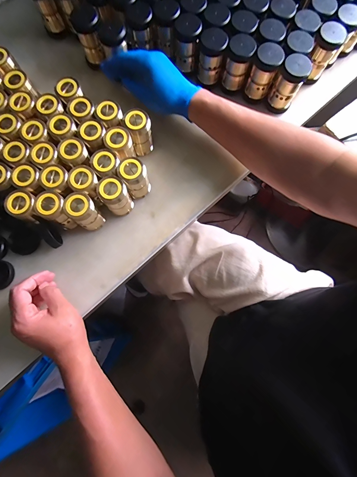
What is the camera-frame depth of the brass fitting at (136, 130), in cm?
41.7
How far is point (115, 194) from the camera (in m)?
0.373
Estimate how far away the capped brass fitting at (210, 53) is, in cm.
42.9
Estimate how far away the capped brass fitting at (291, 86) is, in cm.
42.3
